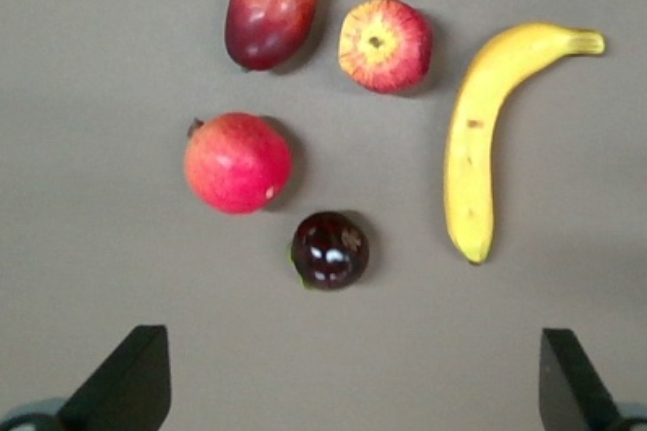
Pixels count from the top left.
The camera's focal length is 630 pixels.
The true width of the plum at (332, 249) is 0.059 m.
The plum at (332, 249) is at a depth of 0.467 m.
